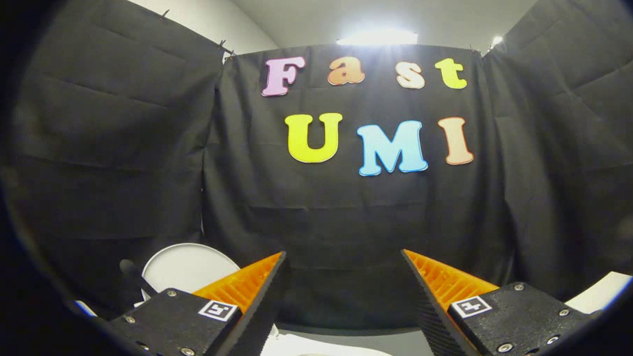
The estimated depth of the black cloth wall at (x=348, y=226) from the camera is 4 ft.
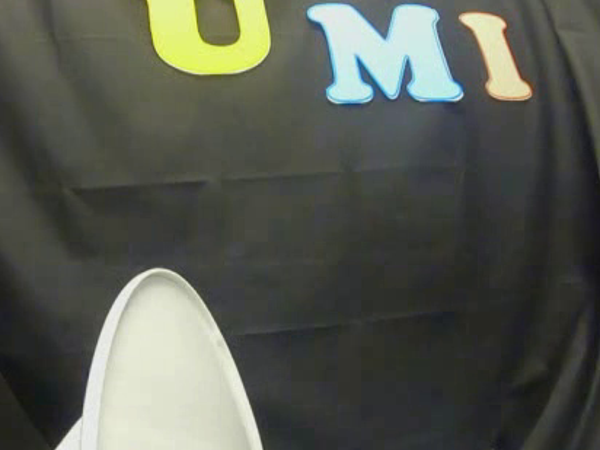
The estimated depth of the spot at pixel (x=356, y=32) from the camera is 4 ft.
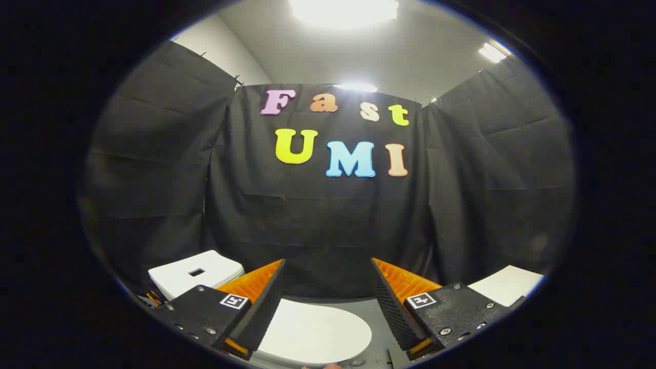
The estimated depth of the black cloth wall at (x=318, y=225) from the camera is 4 ft.
